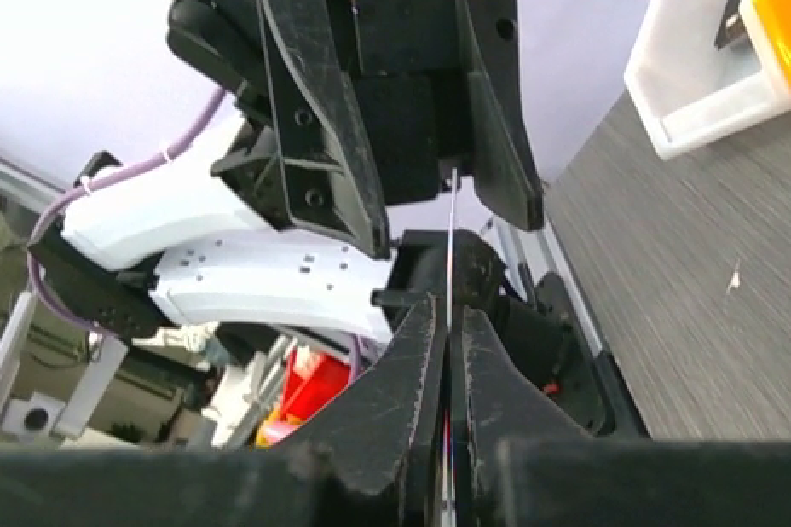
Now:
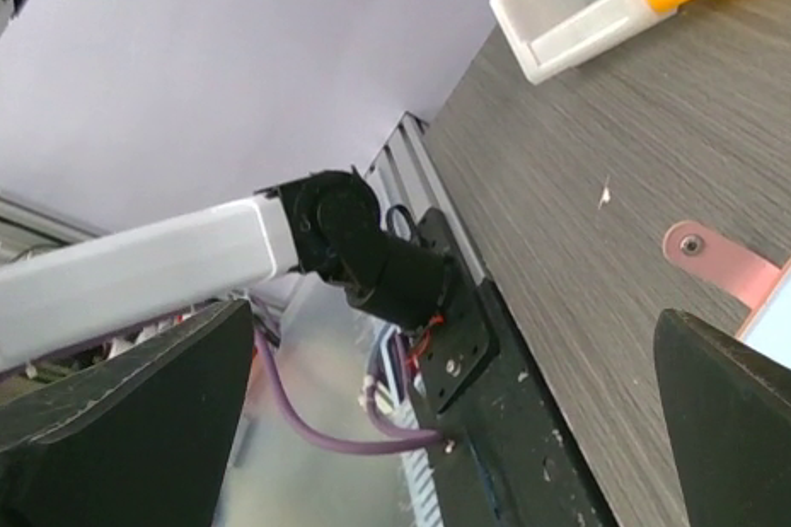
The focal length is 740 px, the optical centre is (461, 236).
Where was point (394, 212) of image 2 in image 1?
[513, 270]
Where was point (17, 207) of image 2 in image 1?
hidden
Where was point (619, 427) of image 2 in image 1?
hidden
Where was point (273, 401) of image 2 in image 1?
hidden
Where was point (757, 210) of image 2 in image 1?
out of view
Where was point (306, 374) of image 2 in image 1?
hidden
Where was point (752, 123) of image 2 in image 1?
out of view
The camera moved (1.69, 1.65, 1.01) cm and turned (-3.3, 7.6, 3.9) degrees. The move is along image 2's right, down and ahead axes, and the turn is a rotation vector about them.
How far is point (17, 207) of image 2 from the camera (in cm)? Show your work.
Same point in image 1: hidden, so can't triangulate
Depth by eye ≈ 75.8 cm
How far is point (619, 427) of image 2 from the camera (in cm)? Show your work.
Same point in image 1: hidden, so can't triangulate
Depth by eye ≈ 36.6 cm
